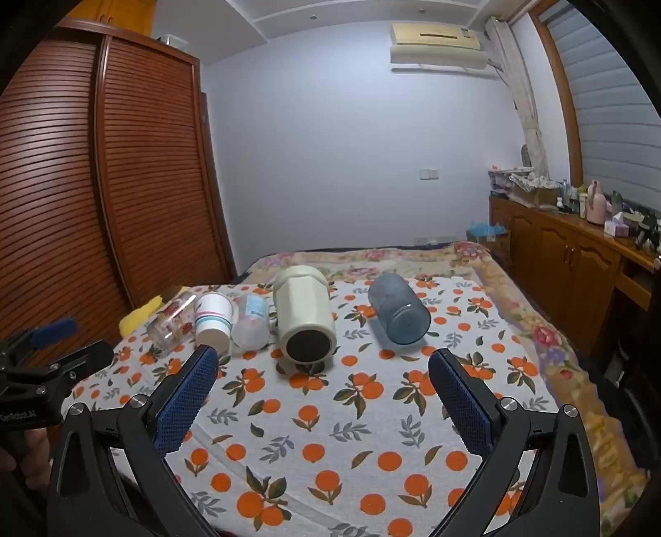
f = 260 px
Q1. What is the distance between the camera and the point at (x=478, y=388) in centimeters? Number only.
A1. 7.2

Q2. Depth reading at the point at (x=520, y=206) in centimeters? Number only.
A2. 144.5

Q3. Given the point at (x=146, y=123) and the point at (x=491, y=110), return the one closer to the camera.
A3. point at (x=146, y=123)

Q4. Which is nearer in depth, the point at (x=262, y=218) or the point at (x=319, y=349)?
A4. point at (x=319, y=349)

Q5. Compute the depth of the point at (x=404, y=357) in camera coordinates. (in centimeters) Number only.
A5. 30.3

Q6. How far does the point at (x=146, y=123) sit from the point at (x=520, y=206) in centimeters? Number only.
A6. 231.4

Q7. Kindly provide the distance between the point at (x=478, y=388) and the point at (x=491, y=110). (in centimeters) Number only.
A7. 264.4

